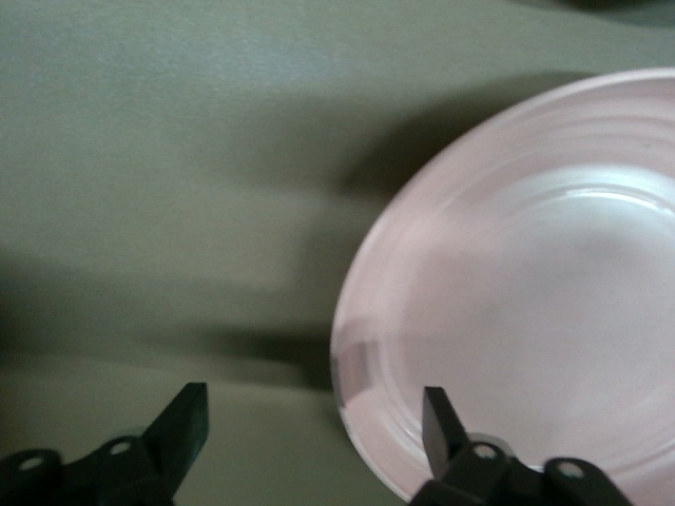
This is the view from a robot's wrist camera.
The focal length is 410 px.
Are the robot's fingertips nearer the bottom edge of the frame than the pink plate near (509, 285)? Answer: yes
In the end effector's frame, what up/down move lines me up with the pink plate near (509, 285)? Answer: up: 5.1 cm
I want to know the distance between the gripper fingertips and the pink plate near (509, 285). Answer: 9.4 cm
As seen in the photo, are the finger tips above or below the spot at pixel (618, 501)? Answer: above
